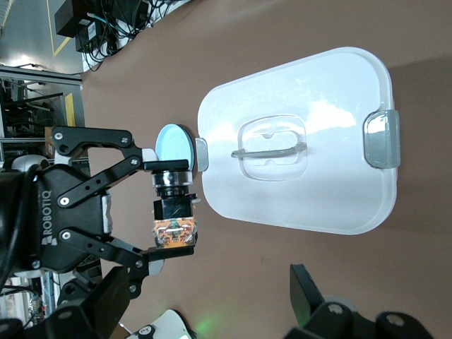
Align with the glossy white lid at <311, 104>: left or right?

right

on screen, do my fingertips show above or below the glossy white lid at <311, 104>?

below

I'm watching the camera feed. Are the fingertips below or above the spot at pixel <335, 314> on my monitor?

above

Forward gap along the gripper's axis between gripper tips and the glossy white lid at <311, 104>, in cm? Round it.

22 centimeters

